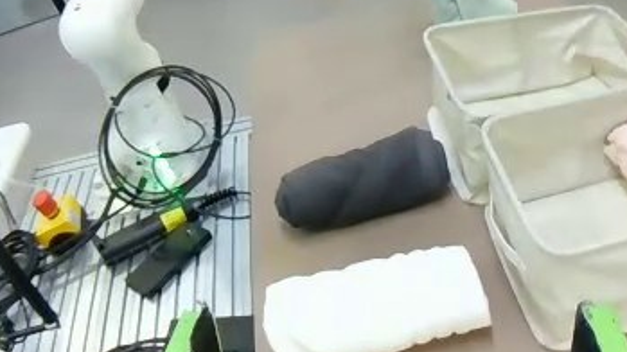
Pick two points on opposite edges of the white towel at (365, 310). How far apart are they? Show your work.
Actual size ≈ 21.2 cm
Edges: (267, 332), (481, 285)
Apparent size = √((481 − 267)² + (332 − 285)²) = 219 px
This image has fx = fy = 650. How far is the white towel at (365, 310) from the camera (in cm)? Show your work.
Depth = focal length × actual size / apparent size = 650 × 21.2 / 219 = 62.9 cm
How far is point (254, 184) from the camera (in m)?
0.883
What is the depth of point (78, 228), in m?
1.003
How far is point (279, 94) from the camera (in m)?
1.057
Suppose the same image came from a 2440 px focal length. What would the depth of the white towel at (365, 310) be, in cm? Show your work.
Depth = focal length × actual size / apparent size = 2440 × 21.2 / 219 = 236.2 cm
